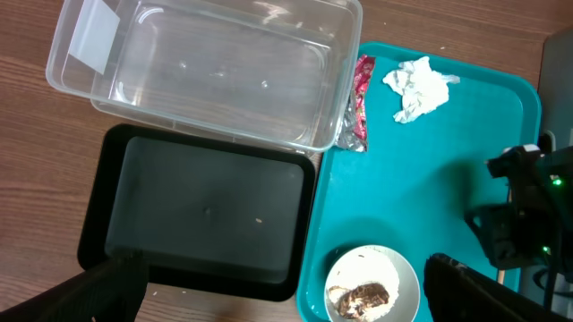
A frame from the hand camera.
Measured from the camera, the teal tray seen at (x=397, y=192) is 416 millimeters away.
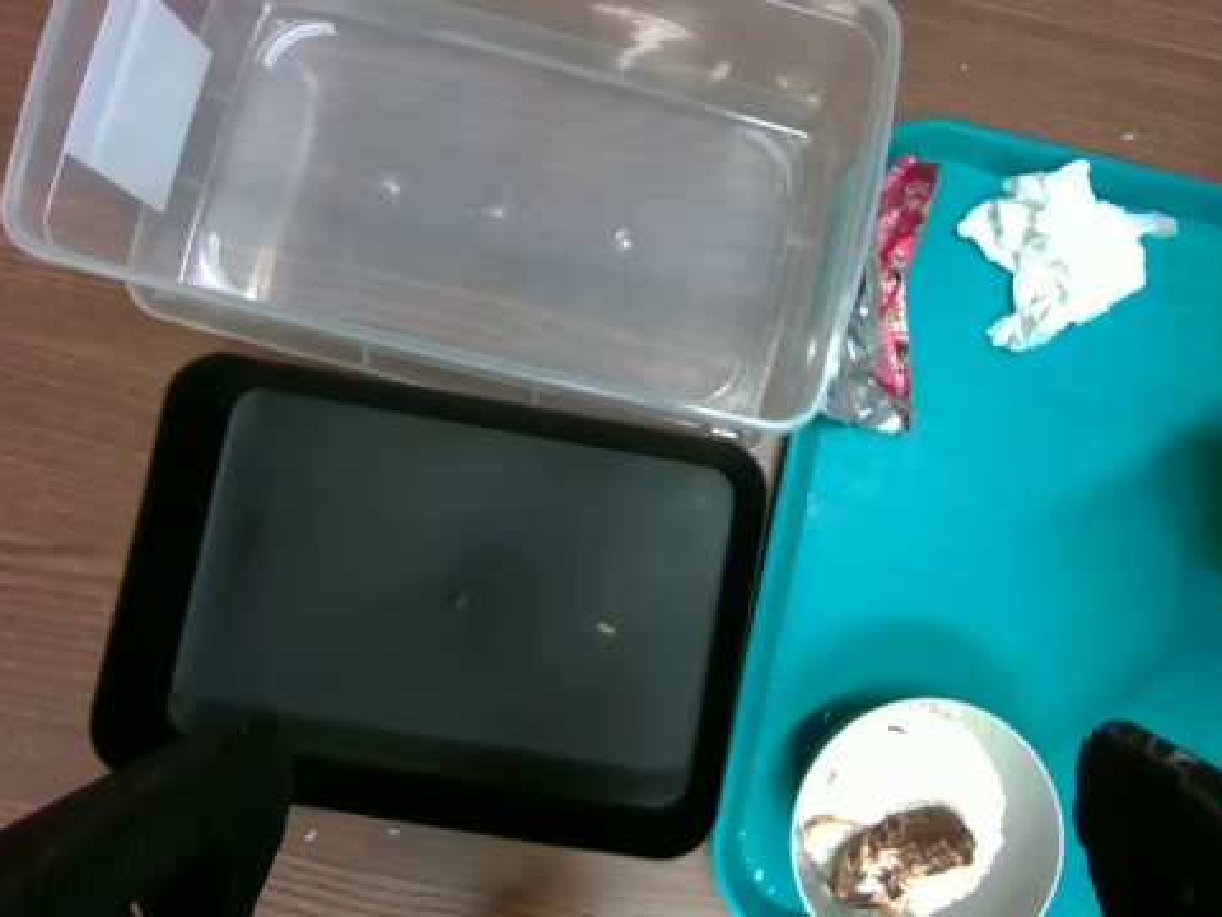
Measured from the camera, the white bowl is 390 millimeters away.
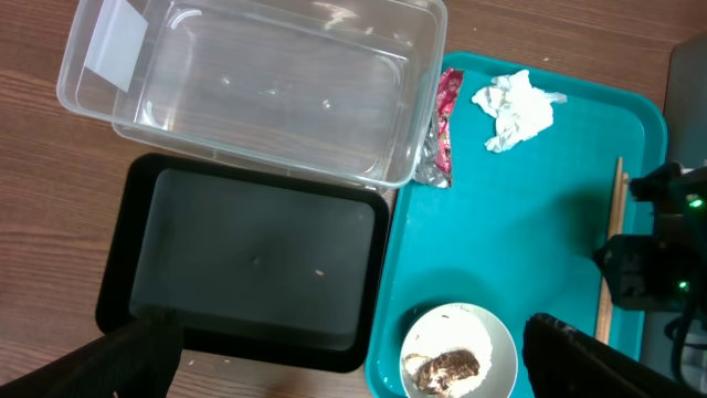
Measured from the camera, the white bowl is 393 millimeters away.
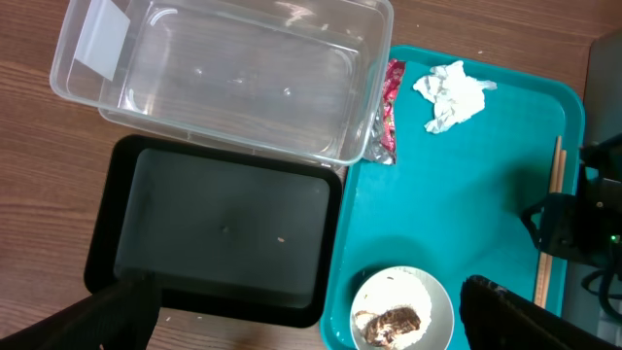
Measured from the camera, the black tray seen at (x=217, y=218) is 397 millimeters away.
